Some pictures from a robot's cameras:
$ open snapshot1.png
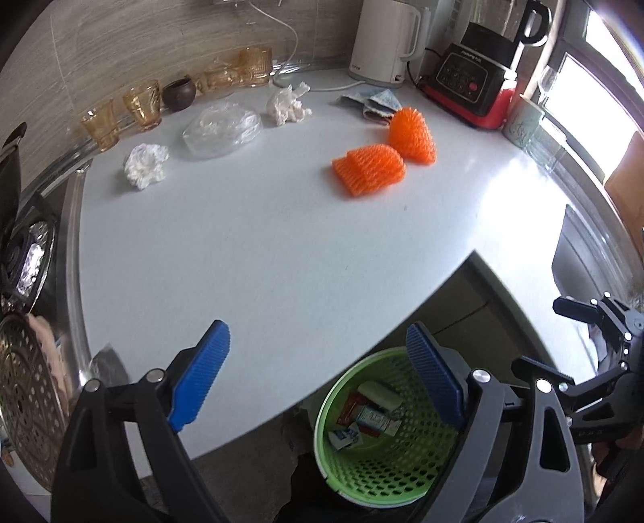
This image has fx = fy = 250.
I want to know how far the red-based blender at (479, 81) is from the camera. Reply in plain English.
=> The red-based blender at (479, 81) is at a depth of 35.2 centimeters.
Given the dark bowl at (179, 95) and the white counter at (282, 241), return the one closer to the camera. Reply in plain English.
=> In the comparison between the dark bowl at (179, 95) and the white counter at (282, 241), the closer to the camera is the white counter.
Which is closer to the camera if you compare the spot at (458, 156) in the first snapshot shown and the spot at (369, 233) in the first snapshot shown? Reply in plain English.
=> In the depth comparison of the spot at (458, 156) in the first snapshot shown and the spot at (369, 233) in the first snapshot shown, the closer one is the spot at (369, 233) in the first snapshot shown.
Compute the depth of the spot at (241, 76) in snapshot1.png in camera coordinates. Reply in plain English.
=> The z-distance from the camera to the spot at (241, 76) in snapshot1.png is 40.4 centimeters.
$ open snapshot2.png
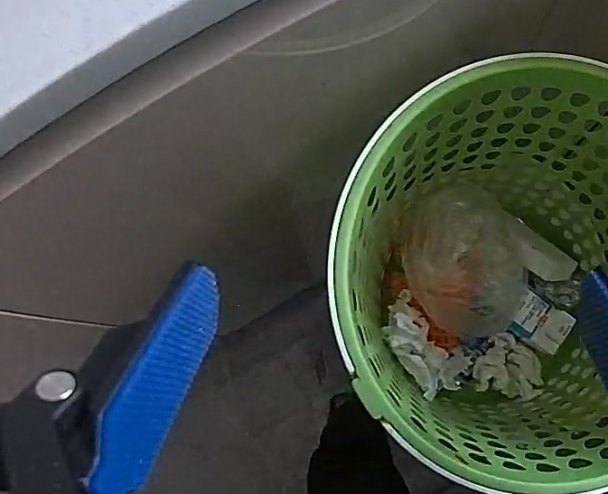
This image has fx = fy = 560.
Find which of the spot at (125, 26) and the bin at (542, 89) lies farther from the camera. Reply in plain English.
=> Of the spot at (125, 26) and the bin at (542, 89), the more remote from the camera is the bin at (542, 89).
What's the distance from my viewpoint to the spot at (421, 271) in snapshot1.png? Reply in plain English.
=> The spot at (421, 271) in snapshot1.png has a depth from the camera of 23.3 centimeters.
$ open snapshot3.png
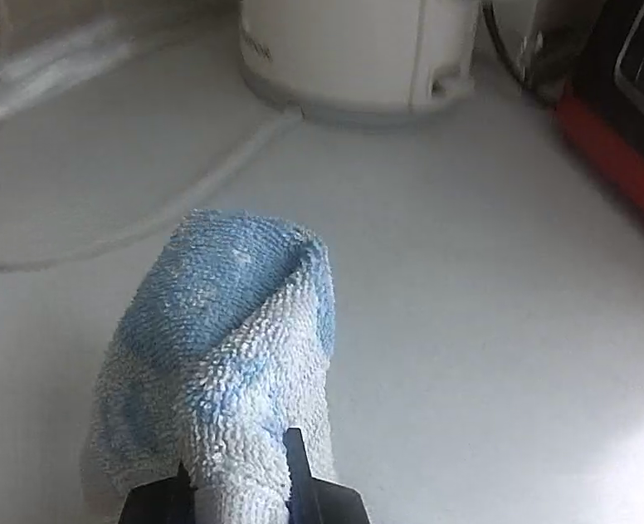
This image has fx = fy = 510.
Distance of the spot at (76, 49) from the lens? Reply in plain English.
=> The spot at (76, 49) appears at a camera distance of 30.6 centimeters.
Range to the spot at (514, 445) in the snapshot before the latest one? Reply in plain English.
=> Along the camera's viewing axis, the spot at (514, 445) in the snapshot before the latest one is 34.8 centimeters out.
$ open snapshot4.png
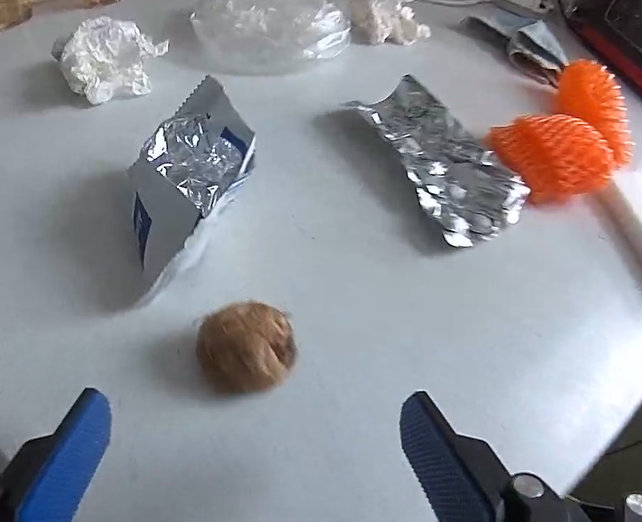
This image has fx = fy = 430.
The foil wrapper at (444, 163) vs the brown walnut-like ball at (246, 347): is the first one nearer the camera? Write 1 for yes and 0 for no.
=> 0
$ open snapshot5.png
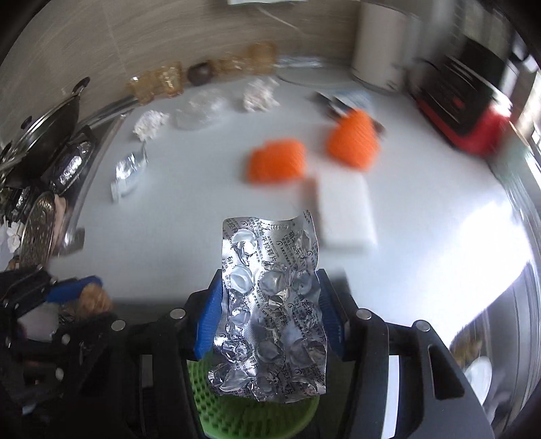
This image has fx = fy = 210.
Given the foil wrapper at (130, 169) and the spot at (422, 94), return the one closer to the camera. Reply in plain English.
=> Measured from the camera, the closer of the foil wrapper at (130, 169) and the spot at (422, 94) is the foil wrapper at (130, 169).
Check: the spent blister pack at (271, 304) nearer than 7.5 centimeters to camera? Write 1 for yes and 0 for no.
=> 0
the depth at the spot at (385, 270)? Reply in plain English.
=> The distance from the camera to the spot at (385, 270) comes out to 20.0 centimeters.
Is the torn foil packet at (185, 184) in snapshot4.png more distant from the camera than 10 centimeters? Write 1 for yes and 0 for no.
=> 1
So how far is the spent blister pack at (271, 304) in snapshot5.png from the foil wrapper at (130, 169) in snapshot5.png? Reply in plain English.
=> The 3D distance between the spent blister pack at (271, 304) in snapshot5.png and the foil wrapper at (130, 169) in snapshot5.png comes to 28.7 centimeters.
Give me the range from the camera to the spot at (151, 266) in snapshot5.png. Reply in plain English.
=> Measured from the camera, the spot at (151, 266) in snapshot5.png is 21.8 centimeters away.
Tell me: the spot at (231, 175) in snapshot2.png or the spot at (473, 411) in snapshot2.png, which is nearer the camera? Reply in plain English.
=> For the spot at (231, 175) in snapshot2.png versus the spot at (473, 411) in snapshot2.png, closer to the camera is the spot at (231, 175) in snapshot2.png.
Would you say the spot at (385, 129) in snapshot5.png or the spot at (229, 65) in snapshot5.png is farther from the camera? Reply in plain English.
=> As for the spot at (385, 129) in snapshot5.png and the spot at (229, 65) in snapshot5.png, the farther away is the spot at (229, 65) in snapshot5.png.
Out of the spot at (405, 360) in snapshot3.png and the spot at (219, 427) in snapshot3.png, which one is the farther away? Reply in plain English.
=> Between the spot at (405, 360) in snapshot3.png and the spot at (219, 427) in snapshot3.png, the more distant from the lens is the spot at (405, 360) in snapshot3.png.
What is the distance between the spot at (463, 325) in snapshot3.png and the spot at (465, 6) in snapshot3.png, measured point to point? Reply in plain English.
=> The straight-line distance between the spot at (463, 325) in snapshot3.png and the spot at (465, 6) in snapshot3.png is 15.9 centimeters.
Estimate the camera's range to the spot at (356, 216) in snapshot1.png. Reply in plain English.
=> From the lens, the spot at (356, 216) in snapshot1.png is about 26.0 centimeters away.
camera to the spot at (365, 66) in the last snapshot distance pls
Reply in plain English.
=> Looking through the camera, the spot at (365, 66) in the last snapshot is about 37.9 centimeters away.
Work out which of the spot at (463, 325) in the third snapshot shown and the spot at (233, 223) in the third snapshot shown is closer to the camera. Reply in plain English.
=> From the camera's viewpoint, the closer of the spot at (463, 325) in the third snapshot shown and the spot at (233, 223) in the third snapshot shown is the spot at (233, 223) in the third snapshot shown.
